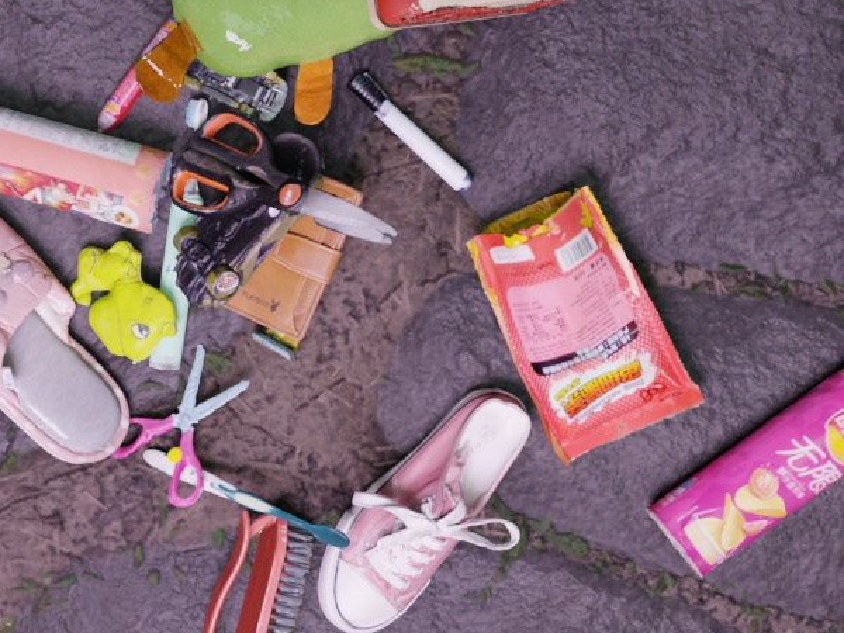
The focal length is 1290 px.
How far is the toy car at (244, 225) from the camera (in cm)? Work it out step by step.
Edges: (225, 124), (224, 301)
Physical size parallel to the image plane ≈ 13.8 cm
Apparent size = √((225 - 224)² + (301 - 124)²) = 177 px
Depth = focal length × physical size / apparent size = 1290 × 13.8 / 177 = 100.6 cm
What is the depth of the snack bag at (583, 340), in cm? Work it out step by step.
Edges: (530, 204), (633, 433)
Physical size parallel to the image plane ≈ 20.2 cm
Apparent size = √((633 - 530)² + (433 - 204)²) = 251 px
Depth = focal length × physical size / apparent size = 1290 × 20.2 / 251 = 103.8 cm
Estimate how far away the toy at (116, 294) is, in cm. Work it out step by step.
Edges: (83, 248), (151, 353)
Physical size parallel to the image plane ≈ 10.2 cm
Apparent size = √((151 - 83)² + (353 - 248)²) = 125 px
Depth = focal length × physical size / apparent size = 1290 × 10.2 / 125 = 105.3 cm
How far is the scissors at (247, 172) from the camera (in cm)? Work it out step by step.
Edges: (168, 195), (396, 231)
Physical size parallel to the image plane ≈ 17.1 cm
Apparent size = √((396 - 168)² + (231 - 195)²) = 231 px
Depth = focal length × physical size / apparent size = 1290 × 17.1 / 231 = 95.5 cm
